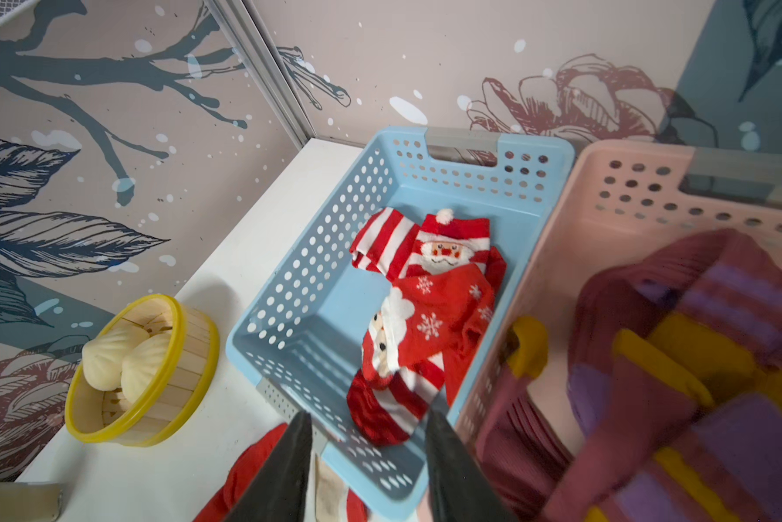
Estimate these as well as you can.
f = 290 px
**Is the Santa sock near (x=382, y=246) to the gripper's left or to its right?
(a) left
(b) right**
(b) right

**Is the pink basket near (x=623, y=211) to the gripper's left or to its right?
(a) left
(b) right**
(b) right

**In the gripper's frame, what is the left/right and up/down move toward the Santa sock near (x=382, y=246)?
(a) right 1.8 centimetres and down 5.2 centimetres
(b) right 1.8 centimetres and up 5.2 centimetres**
(a) right 1.8 centimetres and down 5.2 centimetres

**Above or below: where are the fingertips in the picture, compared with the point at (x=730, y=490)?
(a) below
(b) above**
(b) above

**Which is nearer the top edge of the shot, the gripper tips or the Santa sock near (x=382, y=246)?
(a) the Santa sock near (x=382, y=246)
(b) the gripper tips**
(a) the Santa sock near (x=382, y=246)

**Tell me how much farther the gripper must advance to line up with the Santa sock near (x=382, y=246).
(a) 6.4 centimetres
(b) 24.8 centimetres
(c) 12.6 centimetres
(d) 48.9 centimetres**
(b) 24.8 centimetres

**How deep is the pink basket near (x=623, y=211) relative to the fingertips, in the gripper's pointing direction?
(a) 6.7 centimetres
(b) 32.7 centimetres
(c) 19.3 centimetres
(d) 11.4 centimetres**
(c) 19.3 centimetres

